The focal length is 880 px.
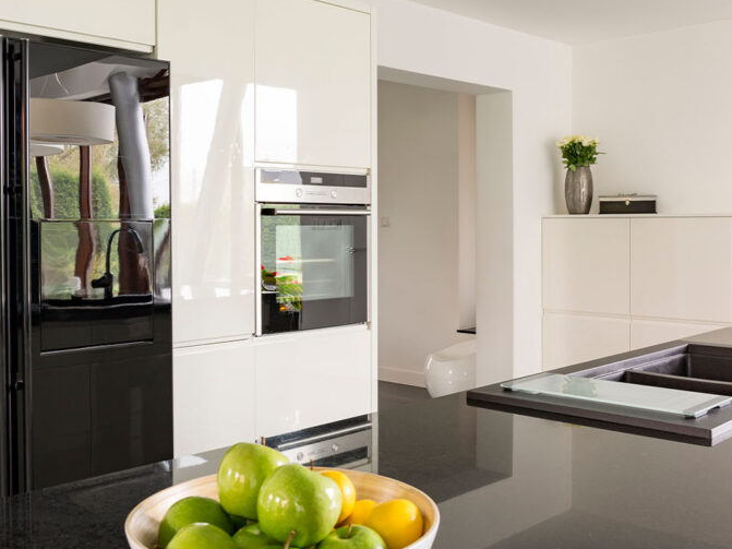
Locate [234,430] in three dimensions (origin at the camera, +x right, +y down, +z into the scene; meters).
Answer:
(-0.48, 0.56, 3.20)

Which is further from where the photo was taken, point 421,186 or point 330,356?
point 421,186

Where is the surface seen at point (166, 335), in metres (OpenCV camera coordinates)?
(-0.66, 0.20, 2.93)

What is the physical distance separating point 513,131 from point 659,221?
3.50 feet

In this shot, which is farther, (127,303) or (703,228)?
(703,228)

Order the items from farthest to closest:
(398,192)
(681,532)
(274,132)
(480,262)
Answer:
(398,192), (480,262), (274,132), (681,532)

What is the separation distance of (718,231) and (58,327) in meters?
3.60

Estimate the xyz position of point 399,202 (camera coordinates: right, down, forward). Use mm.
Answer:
(262, -557, 6805)

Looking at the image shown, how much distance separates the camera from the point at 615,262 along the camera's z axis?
528 centimetres

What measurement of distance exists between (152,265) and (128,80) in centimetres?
60

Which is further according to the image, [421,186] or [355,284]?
[421,186]

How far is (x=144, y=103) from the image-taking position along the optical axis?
285cm

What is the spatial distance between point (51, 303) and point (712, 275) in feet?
11.9

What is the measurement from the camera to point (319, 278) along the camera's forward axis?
11.5 feet

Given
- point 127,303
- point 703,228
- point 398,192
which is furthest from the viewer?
point 398,192

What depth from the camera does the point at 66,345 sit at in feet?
8.70

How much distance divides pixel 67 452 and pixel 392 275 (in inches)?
172

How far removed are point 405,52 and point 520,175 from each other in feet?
4.23

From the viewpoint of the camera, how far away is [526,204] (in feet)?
18.5

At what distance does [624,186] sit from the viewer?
18.8 ft

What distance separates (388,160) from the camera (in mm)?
6898

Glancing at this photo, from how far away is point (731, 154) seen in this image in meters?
5.26

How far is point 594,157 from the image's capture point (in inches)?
220
